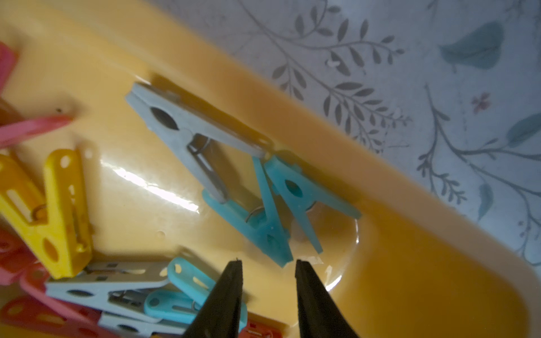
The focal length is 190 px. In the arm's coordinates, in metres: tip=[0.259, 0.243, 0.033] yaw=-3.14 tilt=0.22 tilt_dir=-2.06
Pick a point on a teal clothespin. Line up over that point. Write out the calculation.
Teal clothespin: at (263, 231)
Spot straight below the gripper: (266, 250)
Gap right in the picture ≈ -0.003 m
Gap up in the picture ≈ 0.021 m
Picture right, in the arm's axes = (cos(yaw), sin(yaw)) = (cos(-3.14), sin(-3.14)) = (-1.000, -0.002)
Picture up, in the arm's axes = (-sin(yaw), cos(yaw)) = (0.002, -1.000)
Move = gap right × picture right + gap up × picture up = -0.003 × (-1.000, -0.002) + 0.021 × (0.002, -1.000) = (0.003, -0.021) m
New position = tip + move = (0.259, 0.243) + (0.003, -0.021) = (0.262, 0.222) m
Distance to move = √(0.003² + (-0.021)²) = 0.021 m
Lined up before the move (within 0.02 m)? 0.021 ≥ 0.02, so no
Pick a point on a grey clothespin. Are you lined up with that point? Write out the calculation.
Grey clothespin: at (181, 128)
Spot straight below the gripper: (266, 250)
Gap right in the picture ≈ -0.035 m
Gap up in the picture ≈ 0.067 m
Picture right, in the arm's axes = (cos(yaw), sin(yaw)) = (cos(-3.14), sin(-3.14)) = (-1.000, -0.002)
Picture up, in the arm's axes = (-sin(yaw), cos(yaw)) = (0.002, -1.000)
Move = gap right × picture right + gap up × picture up = -0.035 × (-1.000, -0.002) + 0.067 × (0.002, -1.000) = (0.035, -0.067) m
New position = tip + move = (0.259, 0.243) + (0.035, -0.067) = (0.294, 0.176) m
Distance to move = √(0.035² + (-0.067)²) = 0.076 m
Lined up (within 0.02 m)? 0.076 ≥ 0.02, so no
